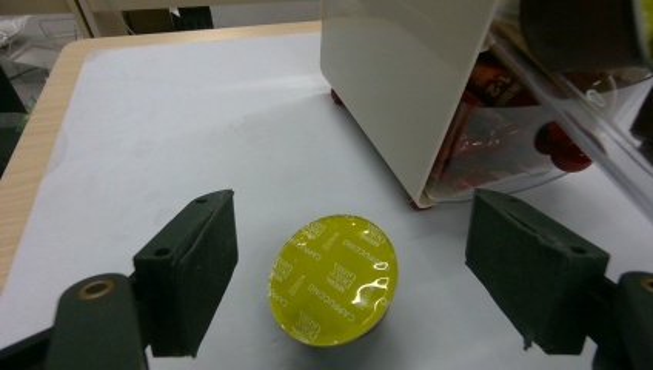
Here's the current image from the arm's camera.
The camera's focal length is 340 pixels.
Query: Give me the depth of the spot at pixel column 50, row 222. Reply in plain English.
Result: 7.1 inches or so.
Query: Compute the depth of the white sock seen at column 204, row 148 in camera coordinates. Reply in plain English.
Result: I can't find the white sock in this picture.
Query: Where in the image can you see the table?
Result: column 177, row 131
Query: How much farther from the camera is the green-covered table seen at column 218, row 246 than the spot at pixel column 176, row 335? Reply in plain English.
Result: I can't spot any green-covered table.
